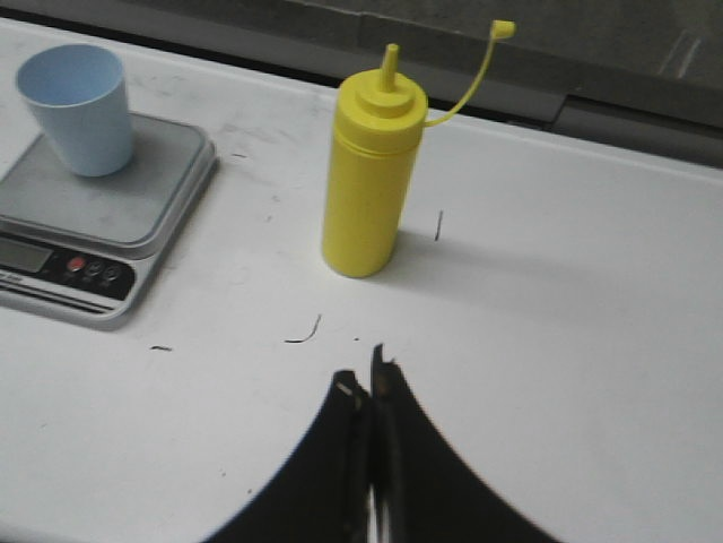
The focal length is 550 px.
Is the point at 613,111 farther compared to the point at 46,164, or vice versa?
the point at 613,111

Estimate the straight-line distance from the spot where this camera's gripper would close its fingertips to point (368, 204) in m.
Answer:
0.291

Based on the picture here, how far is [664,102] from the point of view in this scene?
1.800 ft

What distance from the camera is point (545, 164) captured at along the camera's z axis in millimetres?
588

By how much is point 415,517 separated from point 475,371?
384mm

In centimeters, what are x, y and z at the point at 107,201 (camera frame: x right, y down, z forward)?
(-20.2, -4.5, 45.1)

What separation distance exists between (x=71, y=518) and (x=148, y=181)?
25.6 cm

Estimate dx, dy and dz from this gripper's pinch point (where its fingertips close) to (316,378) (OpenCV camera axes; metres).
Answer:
(-0.034, 0.058, 0.302)

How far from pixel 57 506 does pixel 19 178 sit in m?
0.260

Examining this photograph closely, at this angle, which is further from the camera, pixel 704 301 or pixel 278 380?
pixel 704 301

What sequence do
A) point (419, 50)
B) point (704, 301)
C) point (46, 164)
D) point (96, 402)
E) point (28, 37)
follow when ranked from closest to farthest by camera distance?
point (96, 402)
point (46, 164)
point (704, 301)
point (419, 50)
point (28, 37)

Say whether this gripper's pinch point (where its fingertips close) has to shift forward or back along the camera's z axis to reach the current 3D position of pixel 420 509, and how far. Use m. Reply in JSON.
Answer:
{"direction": "back", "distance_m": 0.051}

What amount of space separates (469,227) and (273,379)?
23.3 cm

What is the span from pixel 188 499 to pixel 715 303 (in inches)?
18.22

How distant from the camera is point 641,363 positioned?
45.3 centimetres

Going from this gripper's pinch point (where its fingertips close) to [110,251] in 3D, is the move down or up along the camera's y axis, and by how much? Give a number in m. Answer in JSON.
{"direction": "up", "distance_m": 0.037}

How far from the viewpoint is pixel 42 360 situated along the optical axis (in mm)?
405

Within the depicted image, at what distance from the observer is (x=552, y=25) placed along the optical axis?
1.853ft

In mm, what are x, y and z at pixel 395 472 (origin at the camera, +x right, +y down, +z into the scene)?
(5, 29, 75)

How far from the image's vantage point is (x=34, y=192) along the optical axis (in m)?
0.450

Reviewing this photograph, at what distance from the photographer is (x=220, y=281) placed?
46.1 cm

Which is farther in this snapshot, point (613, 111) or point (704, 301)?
point (613, 111)

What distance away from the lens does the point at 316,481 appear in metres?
0.073

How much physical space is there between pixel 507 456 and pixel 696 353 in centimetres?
19.7

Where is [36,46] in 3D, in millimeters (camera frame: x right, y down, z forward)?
(-354, -233, 619)

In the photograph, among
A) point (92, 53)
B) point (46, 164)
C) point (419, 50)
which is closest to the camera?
point (92, 53)

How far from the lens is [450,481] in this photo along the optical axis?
0.238 feet
